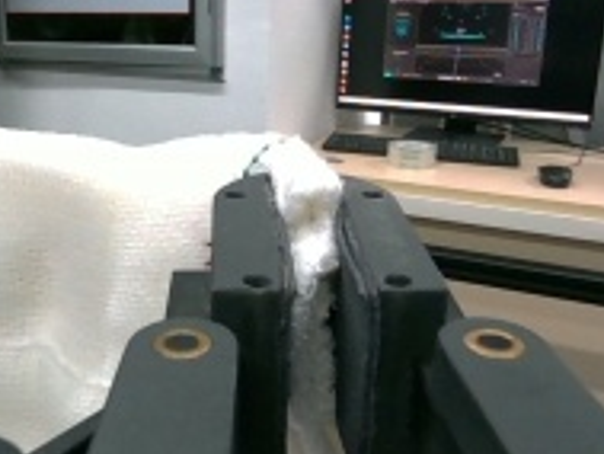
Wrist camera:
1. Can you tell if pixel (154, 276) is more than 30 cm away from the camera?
No
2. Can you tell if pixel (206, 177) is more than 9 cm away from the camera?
Yes
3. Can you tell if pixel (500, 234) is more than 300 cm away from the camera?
No
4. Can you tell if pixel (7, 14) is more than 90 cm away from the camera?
Yes
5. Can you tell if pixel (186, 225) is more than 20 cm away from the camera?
No
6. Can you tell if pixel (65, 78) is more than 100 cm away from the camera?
Yes
